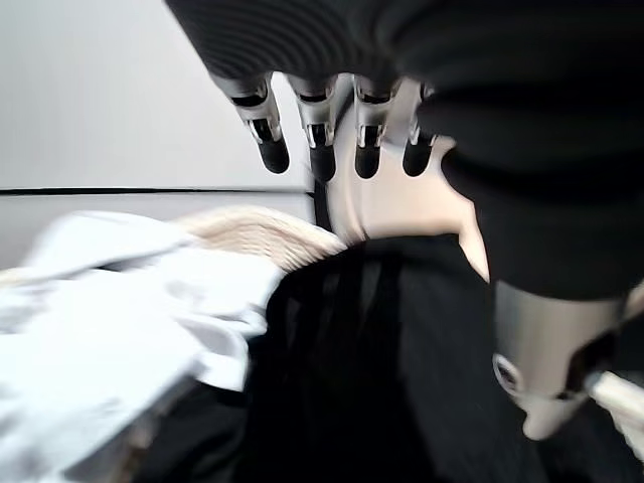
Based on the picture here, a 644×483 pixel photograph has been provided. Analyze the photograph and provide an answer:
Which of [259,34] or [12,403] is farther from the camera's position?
[12,403]

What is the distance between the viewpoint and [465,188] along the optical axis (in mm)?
65

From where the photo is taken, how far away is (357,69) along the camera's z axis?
7.2 cm

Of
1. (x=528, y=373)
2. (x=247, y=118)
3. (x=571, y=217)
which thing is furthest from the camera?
(x=247, y=118)

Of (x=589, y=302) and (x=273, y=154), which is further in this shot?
(x=273, y=154)

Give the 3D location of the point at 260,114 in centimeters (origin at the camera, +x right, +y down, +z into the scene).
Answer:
(-2.6, -5.6, 12.1)

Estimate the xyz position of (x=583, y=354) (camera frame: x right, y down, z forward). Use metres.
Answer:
(0.063, 0.024, 0.079)

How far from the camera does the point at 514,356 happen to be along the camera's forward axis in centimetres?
8.9

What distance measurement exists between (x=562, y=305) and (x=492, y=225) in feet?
0.084

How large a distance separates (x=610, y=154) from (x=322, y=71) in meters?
0.058

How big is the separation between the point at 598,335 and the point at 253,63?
4.10 inches

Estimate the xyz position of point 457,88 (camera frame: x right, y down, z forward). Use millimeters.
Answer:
(22, -29, 53)

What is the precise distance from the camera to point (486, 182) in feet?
0.202

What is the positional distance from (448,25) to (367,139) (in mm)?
109

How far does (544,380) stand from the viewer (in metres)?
0.087

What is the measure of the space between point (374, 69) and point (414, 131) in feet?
0.267

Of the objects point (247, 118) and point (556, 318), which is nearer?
point (556, 318)

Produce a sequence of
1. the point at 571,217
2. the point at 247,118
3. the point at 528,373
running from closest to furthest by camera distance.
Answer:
the point at 571,217 < the point at 528,373 < the point at 247,118

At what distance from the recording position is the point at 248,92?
3.81 inches

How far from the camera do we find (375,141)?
6.04 inches

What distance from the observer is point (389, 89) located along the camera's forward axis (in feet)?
0.336

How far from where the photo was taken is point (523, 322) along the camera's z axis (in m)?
0.081

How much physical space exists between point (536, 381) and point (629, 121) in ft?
0.233
